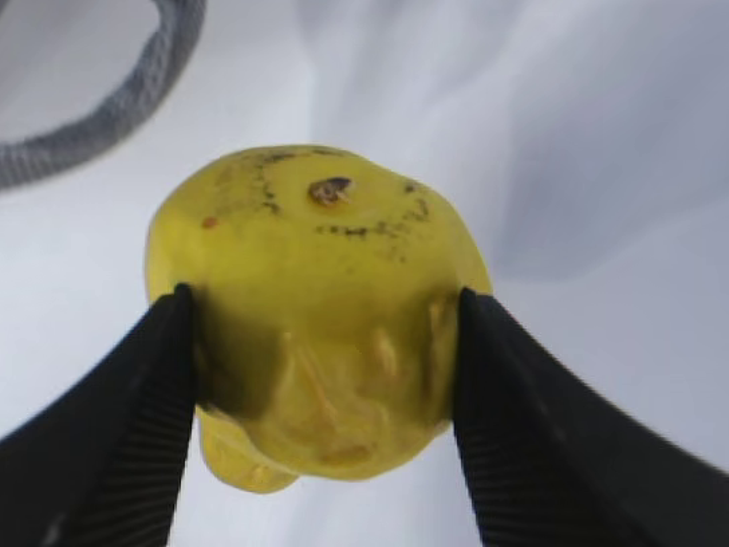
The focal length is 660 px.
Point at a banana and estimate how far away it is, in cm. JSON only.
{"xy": [324, 264], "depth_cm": 10.8}
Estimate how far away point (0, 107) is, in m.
0.256
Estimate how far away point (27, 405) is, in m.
0.275
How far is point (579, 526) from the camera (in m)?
0.064
